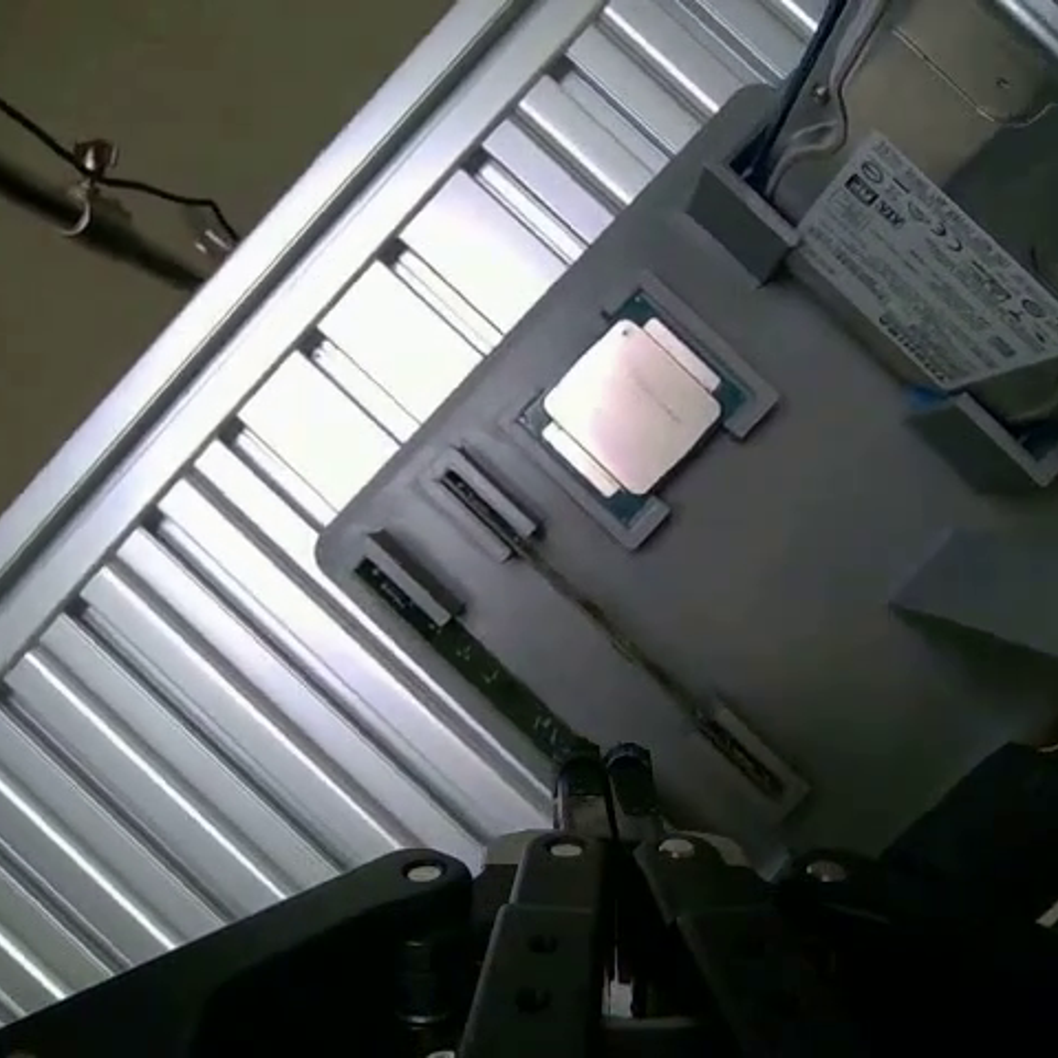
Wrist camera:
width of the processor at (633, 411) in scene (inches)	1.7
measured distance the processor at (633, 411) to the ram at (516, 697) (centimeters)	9.3
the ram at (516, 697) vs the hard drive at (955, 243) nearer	hard drive
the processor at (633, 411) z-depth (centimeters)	25.5
